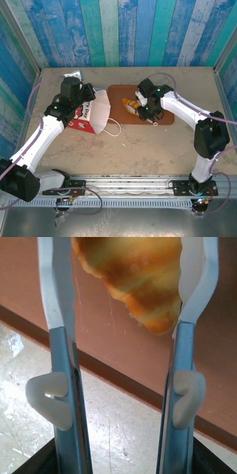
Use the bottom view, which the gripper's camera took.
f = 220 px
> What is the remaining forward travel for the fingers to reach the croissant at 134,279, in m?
About 0.080 meters
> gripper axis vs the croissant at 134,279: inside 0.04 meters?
No
